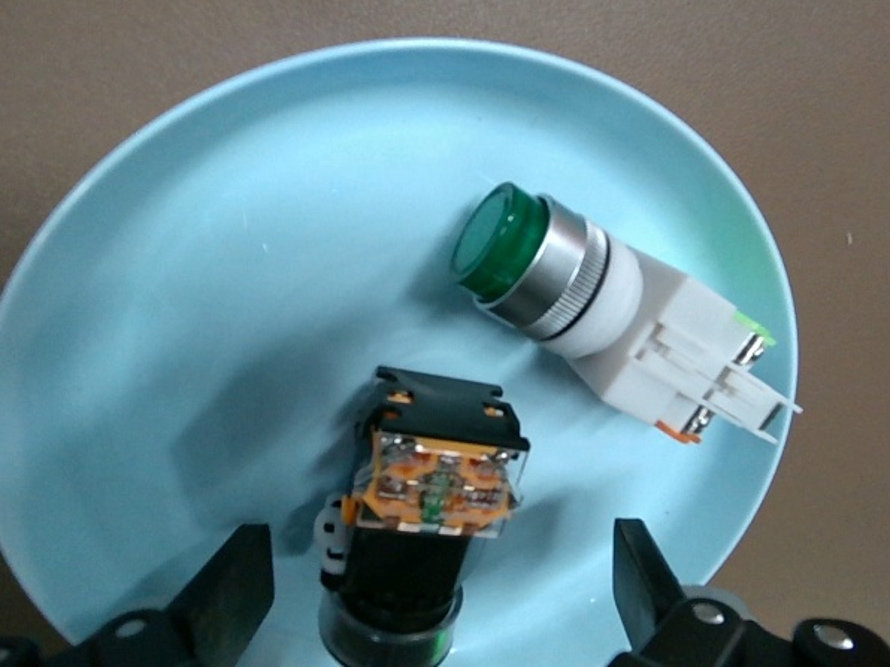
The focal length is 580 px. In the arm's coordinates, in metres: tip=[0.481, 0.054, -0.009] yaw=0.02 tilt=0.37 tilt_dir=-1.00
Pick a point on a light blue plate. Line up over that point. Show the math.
Light blue plate: at (200, 309)
Spot straight below the gripper: (446, 534)
Offset right in the picture ~ -0.052 m
Offset up in the picture ~ 0.075 m
Picture right, in the arm's axes = (cos(yaw), sin(yaw)) = (cos(0.02), sin(0.02)) = (1.000, 0.020)
Picture up, in the arm's axes = (-sin(yaw), cos(yaw)) = (-0.020, 1.000)
Move = offset right * picture right + offset up * picture up = -0.052 * (1.000, 0.020) + 0.075 * (-0.020, 1.000) = (-0.053, 0.074) m
Goal = tip + move = (0.481, 0.054) + (-0.053, 0.074) = (0.428, 0.128) m
Length of the move = sqrt((-0.053)**2 + 0.074**2) = 0.091 m
Lined up before the move (within 0.02 m)? 0.091 >= 0.02, so no
